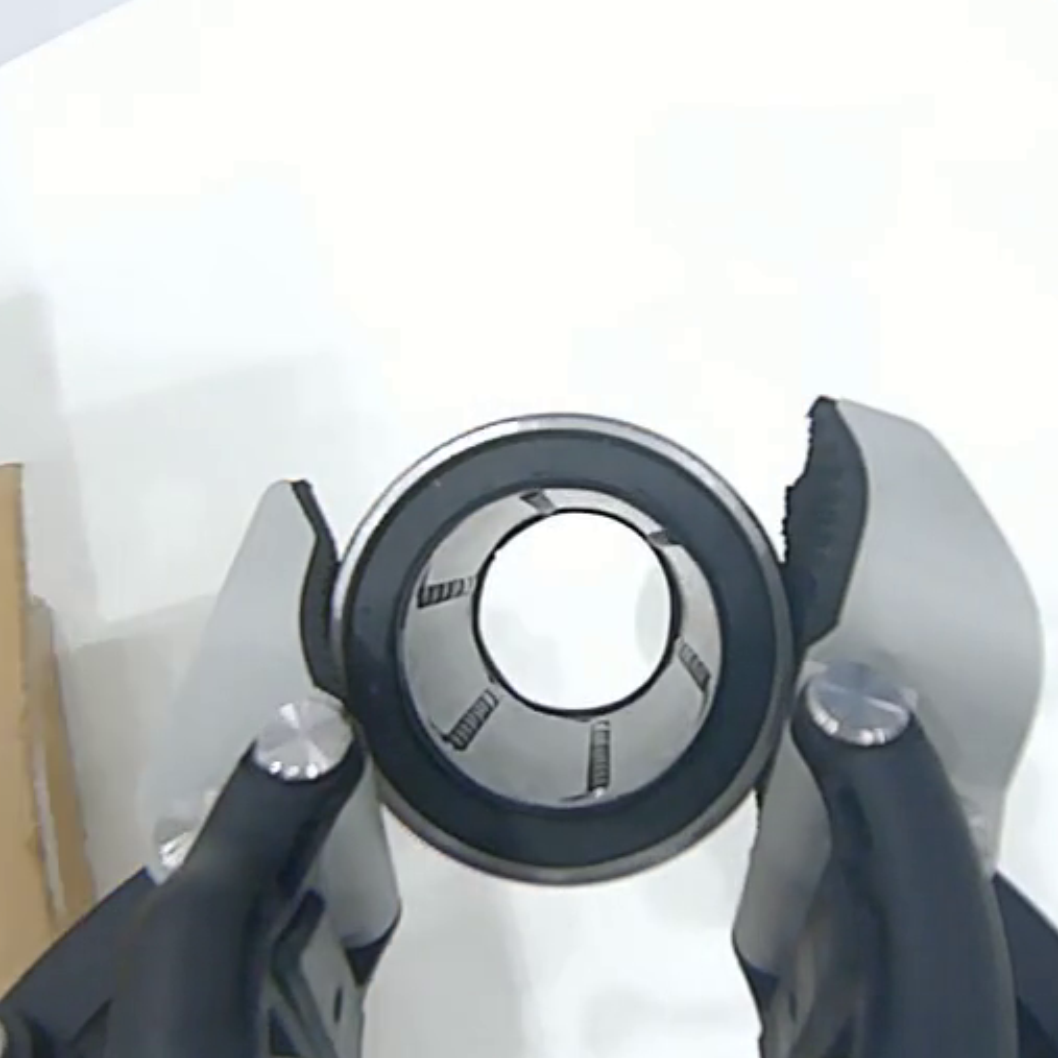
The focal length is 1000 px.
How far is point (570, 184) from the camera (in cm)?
30.4
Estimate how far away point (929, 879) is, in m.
0.071
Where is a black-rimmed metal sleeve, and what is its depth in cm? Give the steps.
Position in the image: (741, 677)
Opposite edges: (566, 416), (566, 883)
Apparent span = 883 - 416 = 467 px
Actual span ≈ 4.9 cm
Distance = focal length * actual span / apparent span = 1000 * 4.9 / 467 = 10.5 cm
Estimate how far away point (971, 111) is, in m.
0.276
